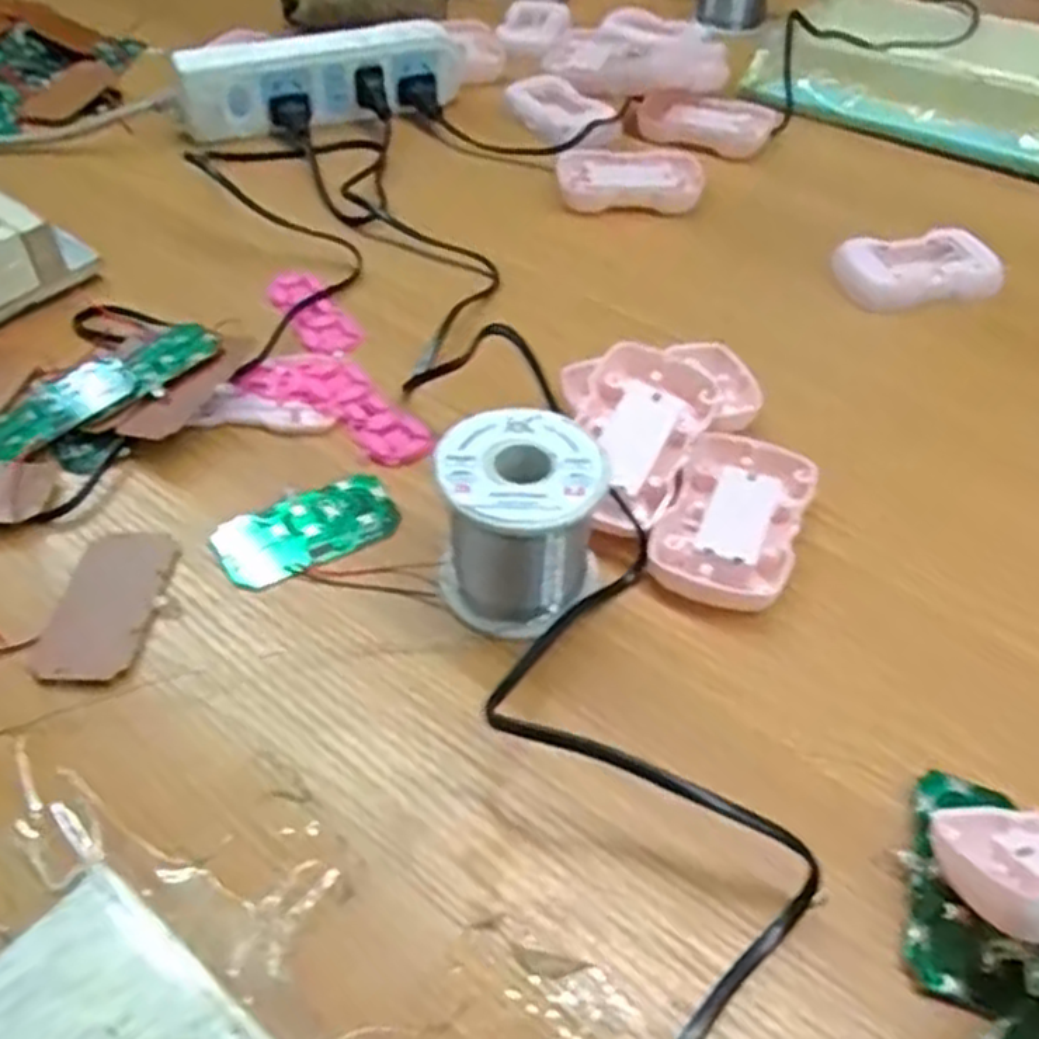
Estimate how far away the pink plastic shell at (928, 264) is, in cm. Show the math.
Opposite edges: (835, 278), (1001, 260)
Real size ≈ 9.3 cm
Apparent size = sqrt((1001 - 835)^2 + (278 - 260)^2) = 167 px
Focal length ≈ 980 px
Depth = focal length * real size / apparent size = 980 * 9.3 / 167 = 54.6 cm
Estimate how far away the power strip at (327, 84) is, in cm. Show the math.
Opposite edges: (176, 99), (462, 61)
Real size ≈ 19.6 cm
Apparent size = sqrt((462 - 176)^2 + (99 - 61)^2) = 289 px
Depth = focal length * real size / apparent size = 980 * 19.6 / 289 = 66.5 cm
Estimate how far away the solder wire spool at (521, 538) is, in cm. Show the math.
Opposite edges: (518, 408), (518, 639)
Real size ≈ 8.8 cm
Apparent size = 639 - 408 = 231 px
Depth = focal length * real size / apparent size = 980 * 8.8 / 231 = 37.3 cm
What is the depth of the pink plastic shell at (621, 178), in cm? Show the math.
Opposite edges: (556, 179), (705, 180)
Real size ≈ 9.4 cm
Apparent size = sqrt((705 - 556)^2 + (180 - 179)^2) = 149 px
Depth = focal length * real size / apparent size = 980 * 9.4 / 149 = 61.8 cm
